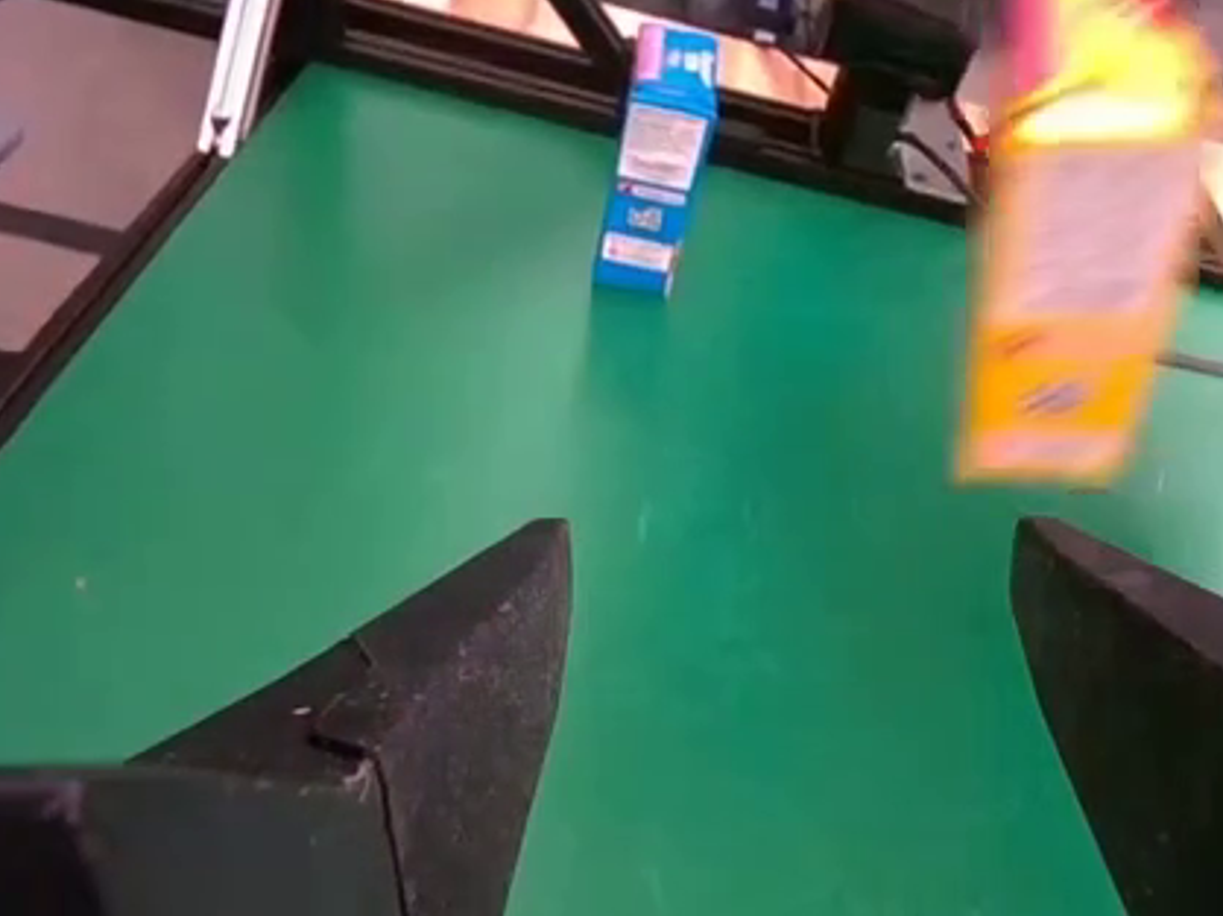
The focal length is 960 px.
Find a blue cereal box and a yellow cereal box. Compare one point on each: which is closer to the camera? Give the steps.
Blue cereal box: at (668, 124), depth ≈ 45.1 cm
Yellow cereal box: at (1113, 77), depth ≈ 19.4 cm
Comparison: 19.4 < 45.1
Closer: yellow cereal box
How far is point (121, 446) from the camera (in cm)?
39.0
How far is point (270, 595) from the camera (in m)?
0.364
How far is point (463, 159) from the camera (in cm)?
57.7
